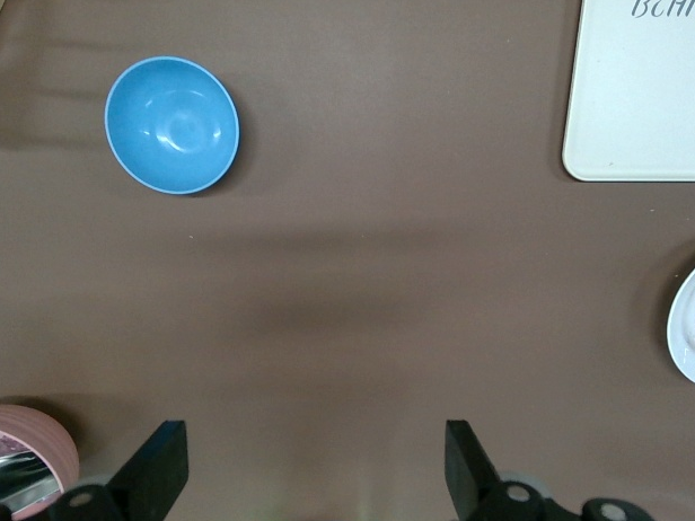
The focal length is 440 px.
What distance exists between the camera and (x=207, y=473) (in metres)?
0.61

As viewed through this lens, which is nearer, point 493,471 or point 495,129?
point 493,471

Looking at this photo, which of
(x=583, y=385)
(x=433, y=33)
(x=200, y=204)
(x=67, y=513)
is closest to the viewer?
(x=67, y=513)

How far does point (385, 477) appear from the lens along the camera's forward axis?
0.63 metres

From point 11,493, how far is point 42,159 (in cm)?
44.7

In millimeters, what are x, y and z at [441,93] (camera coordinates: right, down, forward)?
(106, -190, 495)

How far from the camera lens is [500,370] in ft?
1.94

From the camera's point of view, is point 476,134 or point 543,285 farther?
point 543,285

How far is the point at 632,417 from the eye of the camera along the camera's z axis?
621 millimetres

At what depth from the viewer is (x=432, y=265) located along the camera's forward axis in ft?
1.80

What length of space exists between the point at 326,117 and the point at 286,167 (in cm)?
7.3

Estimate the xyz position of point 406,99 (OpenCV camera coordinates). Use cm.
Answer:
(6.7, -18.2, 49.6)

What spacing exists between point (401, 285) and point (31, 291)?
460mm

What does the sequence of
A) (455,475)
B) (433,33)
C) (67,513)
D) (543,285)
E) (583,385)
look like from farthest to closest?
(583,385) → (543,285) → (433,33) → (455,475) → (67,513)

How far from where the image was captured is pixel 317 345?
56.9 centimetres

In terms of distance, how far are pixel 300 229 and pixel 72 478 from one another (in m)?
0.42

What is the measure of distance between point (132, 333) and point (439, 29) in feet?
1.69

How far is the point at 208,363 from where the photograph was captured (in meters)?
0.57

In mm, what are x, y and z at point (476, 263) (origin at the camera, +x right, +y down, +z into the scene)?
(162, 4, 550)

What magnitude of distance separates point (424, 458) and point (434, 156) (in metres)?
0.42

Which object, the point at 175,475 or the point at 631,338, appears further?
the point at 631,338

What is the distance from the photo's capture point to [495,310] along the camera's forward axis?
568 mm

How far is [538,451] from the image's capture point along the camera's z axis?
2.066ft
